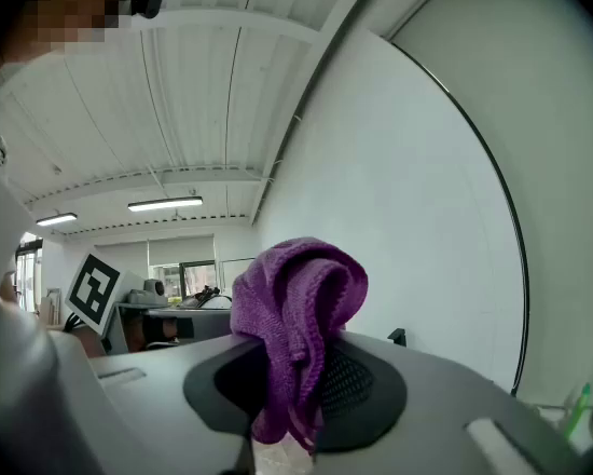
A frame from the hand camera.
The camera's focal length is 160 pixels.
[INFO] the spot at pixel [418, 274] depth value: 0.60 m
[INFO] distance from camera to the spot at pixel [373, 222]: 0.84 m
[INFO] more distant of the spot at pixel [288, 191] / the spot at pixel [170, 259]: The spot at pixel [170, 259]
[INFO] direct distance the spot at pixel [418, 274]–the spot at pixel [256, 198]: 3.21 m
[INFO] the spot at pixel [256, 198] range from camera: 3.32 m
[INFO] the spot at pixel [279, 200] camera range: 2.43 m
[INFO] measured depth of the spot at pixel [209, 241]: 4.59 m
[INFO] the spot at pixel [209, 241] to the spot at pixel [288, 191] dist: 3.61 m
